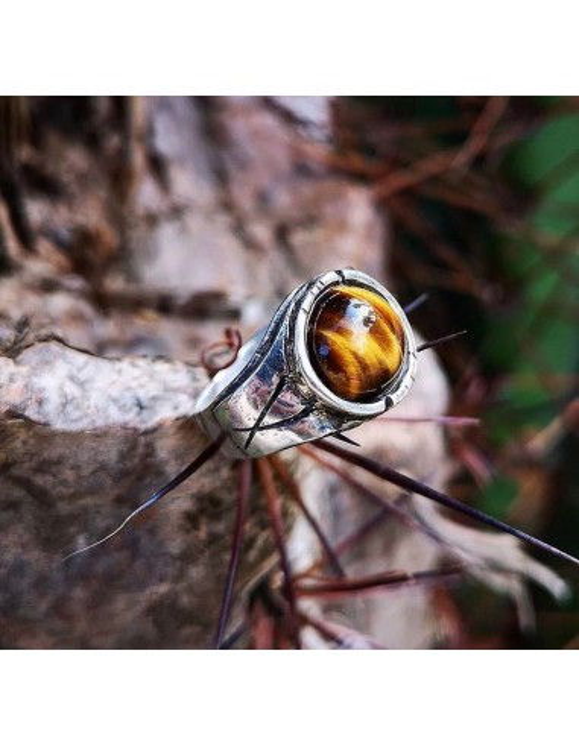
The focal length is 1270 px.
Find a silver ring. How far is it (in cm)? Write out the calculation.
Position in the image: (313, 368)
Edges: (210, 436), (401, 308)
Size in the image = sqrt((401 - 210)^2 + (436 - 308)^2) = 230 px
True size ≈ 2.3 cm
Depth = focal length * true size / size in the image = 1270 * 2.3 / 230 = 12.7 cm
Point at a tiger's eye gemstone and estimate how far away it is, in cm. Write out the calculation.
Position in the image: (354, 342)
Edges: (347, 286), (363, 401)
Size in the image = sqrt((363 - 347)^2 + (401 - 286)^2) = 116 px
True size ≈ 1.1 cm
Depth = focal length * true size / size in the image = 1270 * 1.1 / 116 = 12.0 cm
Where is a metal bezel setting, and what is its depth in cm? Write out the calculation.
Position in the image: (304, 354)
Edges: (319, 277), (383, 412)
Size in the image = sqrt((383 - 319)^2 + (412 - 277)^2) = 149 px
True size ≈ 1.5 cm
Depth = focal length * true size / size in the image = 1270 * 1.5 / 149 = 12.8 cm
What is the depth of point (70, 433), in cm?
14.3
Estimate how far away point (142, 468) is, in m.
0.15
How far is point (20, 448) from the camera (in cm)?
14.2
